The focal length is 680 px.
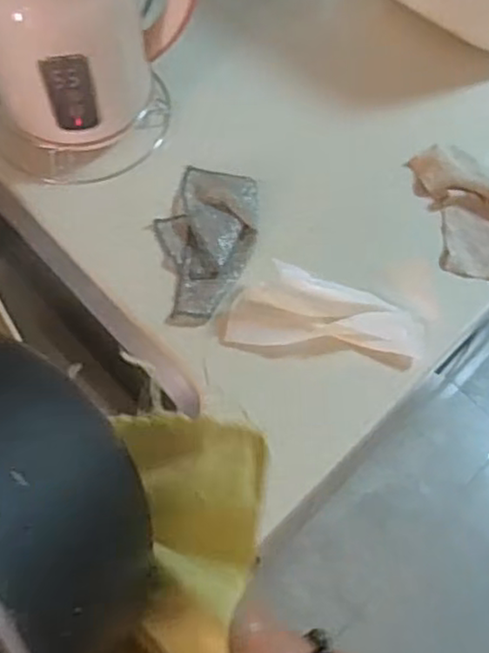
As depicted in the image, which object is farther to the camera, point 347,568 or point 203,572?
point 347,568

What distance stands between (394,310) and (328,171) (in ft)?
0.617

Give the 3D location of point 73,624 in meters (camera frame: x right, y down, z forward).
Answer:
(-0.066, 0.115, 0.283)

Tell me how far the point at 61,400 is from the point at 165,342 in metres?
0.362

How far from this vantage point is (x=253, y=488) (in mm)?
317

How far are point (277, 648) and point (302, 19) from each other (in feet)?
2.770

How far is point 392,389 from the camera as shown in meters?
0.635

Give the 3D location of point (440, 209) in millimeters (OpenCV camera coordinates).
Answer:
(210, -125, 708)

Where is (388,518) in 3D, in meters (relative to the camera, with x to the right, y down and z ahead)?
(0.292, 0.385, 1.397)

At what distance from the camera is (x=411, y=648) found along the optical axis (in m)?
1.330

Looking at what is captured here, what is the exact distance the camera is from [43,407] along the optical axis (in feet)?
0.951

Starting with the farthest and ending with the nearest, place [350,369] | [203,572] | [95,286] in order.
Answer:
[95,286] > [350,369] > [203,572]

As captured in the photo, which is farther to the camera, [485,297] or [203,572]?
[485,297]

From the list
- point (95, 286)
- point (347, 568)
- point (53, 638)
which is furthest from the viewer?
point (347, 568)

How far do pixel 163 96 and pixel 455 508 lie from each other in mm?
1054

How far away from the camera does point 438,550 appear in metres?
1.392

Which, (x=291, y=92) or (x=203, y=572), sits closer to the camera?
(x=203, y=572)

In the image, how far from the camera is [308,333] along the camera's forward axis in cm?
63.3

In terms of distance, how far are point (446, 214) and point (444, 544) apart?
0.911 meters

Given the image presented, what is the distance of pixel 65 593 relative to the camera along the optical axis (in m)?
0.282

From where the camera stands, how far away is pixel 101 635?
29.0 cm

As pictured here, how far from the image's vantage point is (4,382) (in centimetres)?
29.2

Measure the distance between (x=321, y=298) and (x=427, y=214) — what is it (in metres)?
0.182
